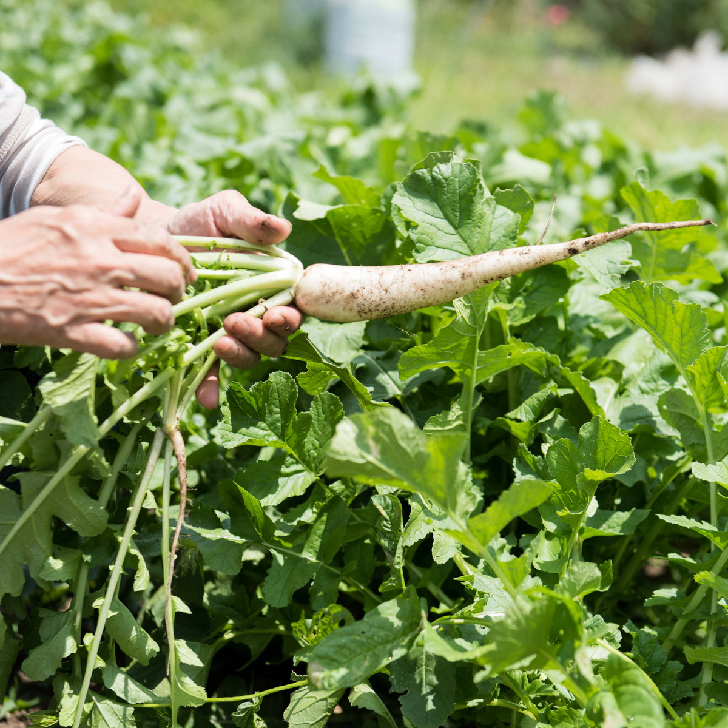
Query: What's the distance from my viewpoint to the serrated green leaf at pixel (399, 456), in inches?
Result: Roughly 20.1 inches
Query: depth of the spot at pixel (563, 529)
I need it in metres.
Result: Roughly 0.604 metres
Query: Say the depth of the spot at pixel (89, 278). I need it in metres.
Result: Roughly 0.538 metres
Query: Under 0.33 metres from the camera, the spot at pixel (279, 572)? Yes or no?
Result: No
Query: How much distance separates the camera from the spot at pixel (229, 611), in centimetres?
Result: Roughly 66.0 centimetres
